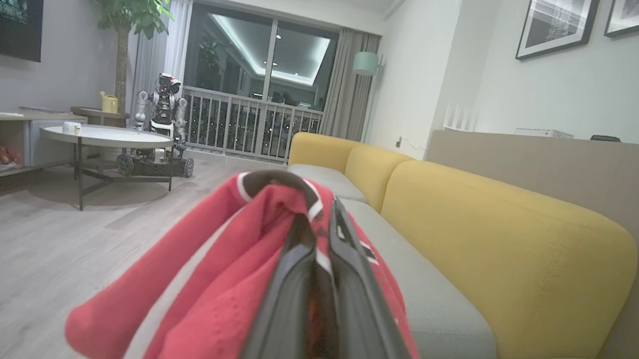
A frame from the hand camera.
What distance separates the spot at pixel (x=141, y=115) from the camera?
Looks like 2.5 meters.

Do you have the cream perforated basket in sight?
No.

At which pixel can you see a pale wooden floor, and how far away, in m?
(x=46, y=251), 1.2 meters

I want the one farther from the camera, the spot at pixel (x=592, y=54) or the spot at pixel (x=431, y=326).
Looks like the spot at pixel (x=592, y=54).

